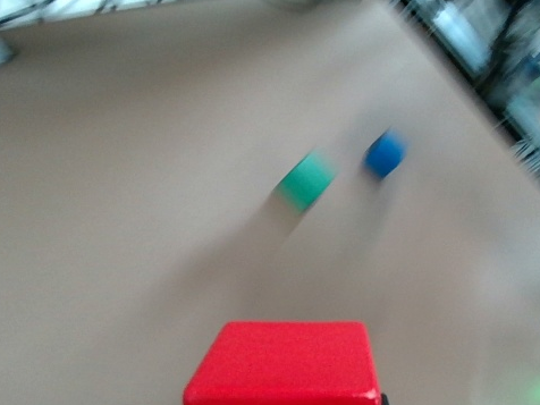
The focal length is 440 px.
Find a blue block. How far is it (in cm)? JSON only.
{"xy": [386, 153], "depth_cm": 75.2}
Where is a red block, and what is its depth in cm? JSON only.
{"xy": [283, 395], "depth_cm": 11.0}
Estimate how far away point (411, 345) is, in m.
0.622
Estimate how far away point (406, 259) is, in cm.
72.2
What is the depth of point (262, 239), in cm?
54.2
